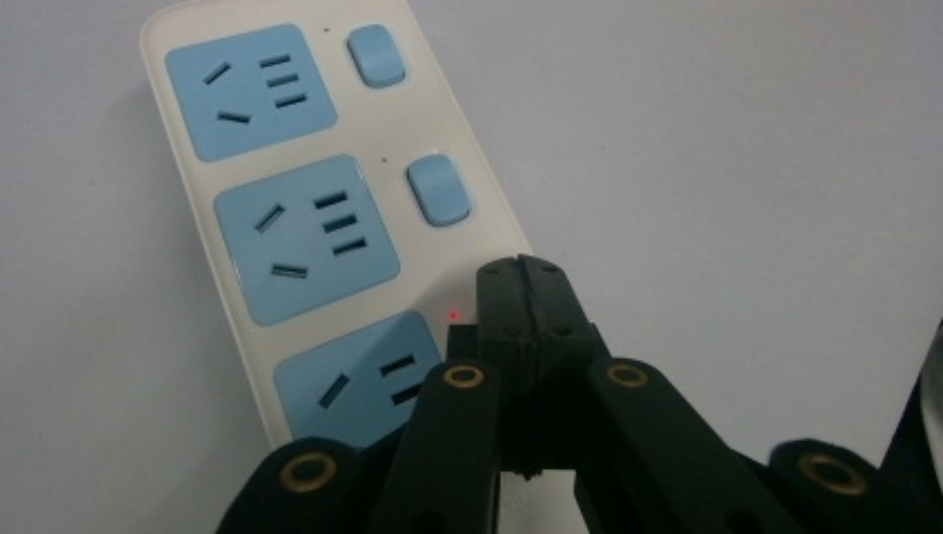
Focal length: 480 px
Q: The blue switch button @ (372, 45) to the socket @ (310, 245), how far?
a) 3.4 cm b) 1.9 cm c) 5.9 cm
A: c) 5.9 cm
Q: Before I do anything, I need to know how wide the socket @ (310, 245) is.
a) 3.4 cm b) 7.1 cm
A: a) 3.4 cm
